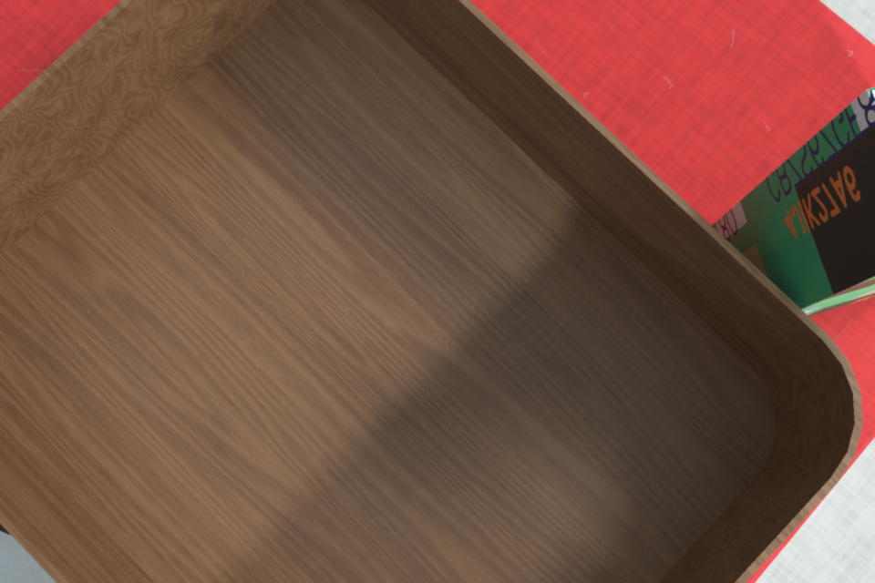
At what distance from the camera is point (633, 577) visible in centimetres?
40.9

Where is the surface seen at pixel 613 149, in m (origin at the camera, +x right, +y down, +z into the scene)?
(0.054, -0.043, 0.356)

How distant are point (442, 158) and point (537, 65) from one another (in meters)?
0.084

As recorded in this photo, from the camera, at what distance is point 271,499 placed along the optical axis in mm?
412

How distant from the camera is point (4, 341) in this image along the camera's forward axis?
0.420m

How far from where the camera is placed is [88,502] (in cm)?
41.1

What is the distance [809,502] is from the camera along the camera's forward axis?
336mm

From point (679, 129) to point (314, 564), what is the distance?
8.22 inches

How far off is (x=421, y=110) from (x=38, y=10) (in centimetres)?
15.2

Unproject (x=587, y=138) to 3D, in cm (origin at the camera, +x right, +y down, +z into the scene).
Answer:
(4.7, -4.8, 36.6)

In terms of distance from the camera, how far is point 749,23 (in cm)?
44.5

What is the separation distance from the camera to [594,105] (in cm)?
43.9

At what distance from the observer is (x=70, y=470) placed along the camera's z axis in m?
0.413

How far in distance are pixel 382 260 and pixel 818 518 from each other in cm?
74.1

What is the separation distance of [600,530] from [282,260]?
15.0 centimetres

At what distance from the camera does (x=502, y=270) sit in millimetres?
426

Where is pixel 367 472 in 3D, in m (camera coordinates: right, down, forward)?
(-0.025, 0.064, 0.414)

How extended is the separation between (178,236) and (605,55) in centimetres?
17.5
